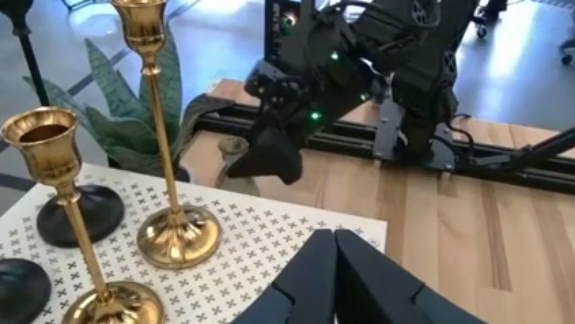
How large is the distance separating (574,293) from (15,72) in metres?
3.117

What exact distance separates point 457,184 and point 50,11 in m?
3.818

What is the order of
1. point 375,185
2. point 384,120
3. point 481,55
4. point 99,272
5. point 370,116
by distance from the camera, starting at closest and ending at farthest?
point 99,272, point 375,185, point 384,120, point 370,116, point 481,55

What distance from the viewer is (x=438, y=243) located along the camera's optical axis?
0.582 meters

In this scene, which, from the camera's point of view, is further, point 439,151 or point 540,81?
point 540,81

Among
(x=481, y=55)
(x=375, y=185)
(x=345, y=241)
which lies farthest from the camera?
(x=481, y=55)

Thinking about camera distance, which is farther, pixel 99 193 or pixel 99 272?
pixel 99 193

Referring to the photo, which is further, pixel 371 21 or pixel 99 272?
pixel 371 21

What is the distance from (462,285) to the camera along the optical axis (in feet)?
1.736

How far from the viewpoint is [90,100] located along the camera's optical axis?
2543mm

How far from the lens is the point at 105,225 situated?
1.180ft

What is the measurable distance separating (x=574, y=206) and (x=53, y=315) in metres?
0.693

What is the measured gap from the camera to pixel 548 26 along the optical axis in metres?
3.725

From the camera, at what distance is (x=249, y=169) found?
0.520 m

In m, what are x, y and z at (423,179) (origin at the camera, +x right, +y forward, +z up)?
(0.215, 0.692, -0.027)

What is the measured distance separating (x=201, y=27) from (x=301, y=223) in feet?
10.499

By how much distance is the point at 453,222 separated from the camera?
0.614 metres

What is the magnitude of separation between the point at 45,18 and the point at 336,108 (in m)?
3.664

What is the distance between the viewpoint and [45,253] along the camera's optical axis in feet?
1.133

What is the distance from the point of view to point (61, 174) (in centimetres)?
21.2

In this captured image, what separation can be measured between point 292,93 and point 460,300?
0.311m

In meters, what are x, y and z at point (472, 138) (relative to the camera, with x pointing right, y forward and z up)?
(0.327, 0.773, 0.042)

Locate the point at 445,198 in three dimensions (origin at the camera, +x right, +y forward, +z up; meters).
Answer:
(0.238, 0.657, -0.055)
